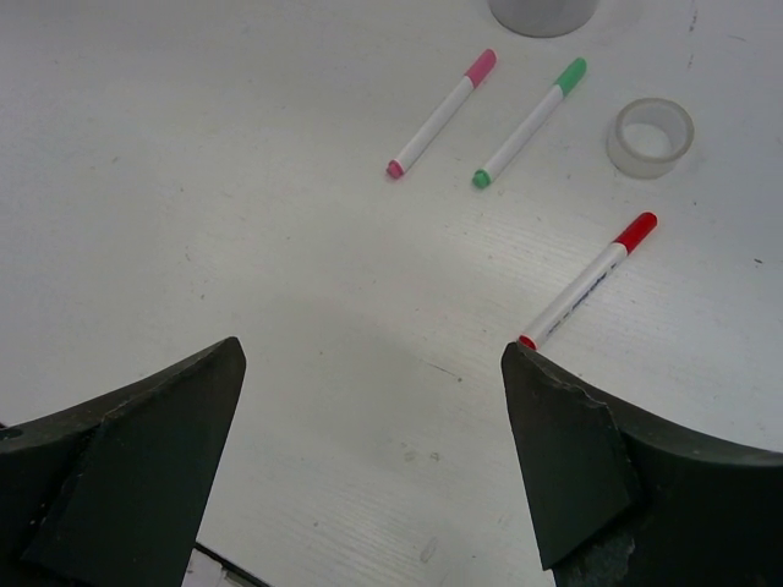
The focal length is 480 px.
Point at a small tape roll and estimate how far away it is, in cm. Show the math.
Pixel: (658, 116)
Edge pixels: (618, 168), (679, 106)
Span in the image = sqrt((679 - 618)^2 + (168 - 106)^2) = 87 px
Actual span ≈ 5.5 cm
Depth = focal length * actual span / span in the image = 480 * 5.5 / 87 = 30.3 cm
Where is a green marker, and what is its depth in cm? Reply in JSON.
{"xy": [569, 78], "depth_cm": 33.9}
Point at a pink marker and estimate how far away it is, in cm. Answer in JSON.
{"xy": [400, 164], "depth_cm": 33.3}
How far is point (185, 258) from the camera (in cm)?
34.3
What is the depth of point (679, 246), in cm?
30.4
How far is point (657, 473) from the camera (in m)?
0.065
